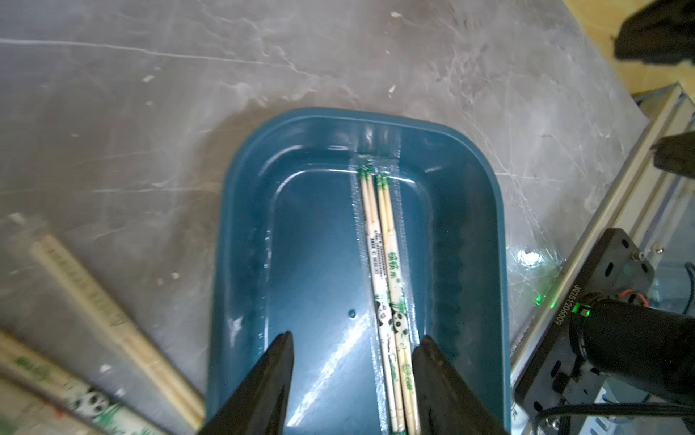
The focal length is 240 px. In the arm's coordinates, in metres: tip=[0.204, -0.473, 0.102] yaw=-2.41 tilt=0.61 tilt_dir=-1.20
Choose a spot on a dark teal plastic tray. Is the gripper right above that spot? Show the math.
Dark teal plastic tray: pixel (241, 241)
Going straight down, the gripper lands at: (319, 296)
Error right in the picture: about -0.050 m
Error up in the picture: about 0.040 m
Picture right, in the arm's axes = (cos(yaw), sin(yaw)) = (cos(-2.41), sin(-2.41)) = (-0.744, -0.668)
Picture up, in the arm's axes = (-sin(yaw), cos(yaw)) = (0.668, -0.744)
Move = error right * picture right + error up * picture up = -0.050 * (-0.744, -0.668) + 0.040 * (0.668, -0.744) = (0.064, 0.004) m
Target = tip + move = (0.204, -0.473) + (0.064, 0.004) = (0.268, -0.469) m
Distance to move = sqrt(0.064^2 + 0.004^2) = 0.064 m
Lined up (within 0.02 m)? 0.064 >= 0.02, so no
